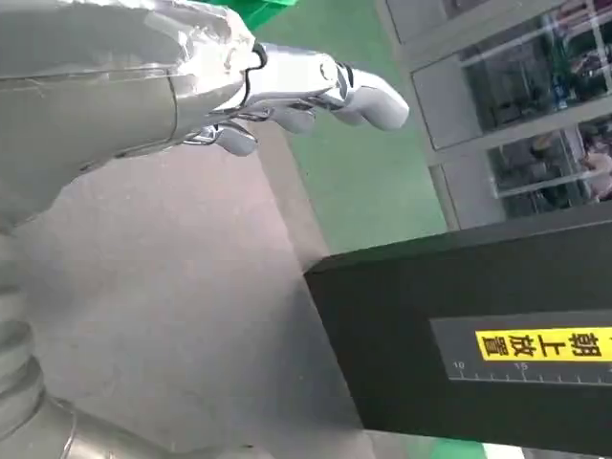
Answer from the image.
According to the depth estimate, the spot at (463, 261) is 24.3 centimetres from the camera.
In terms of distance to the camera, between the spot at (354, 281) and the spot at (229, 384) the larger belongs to the spot at (354, 281).
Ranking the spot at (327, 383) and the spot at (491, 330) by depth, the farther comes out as the spot at (327, 383).
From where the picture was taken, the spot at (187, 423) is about 22.0 centimetres away.
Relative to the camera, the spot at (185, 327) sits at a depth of 23.0 centimetres.
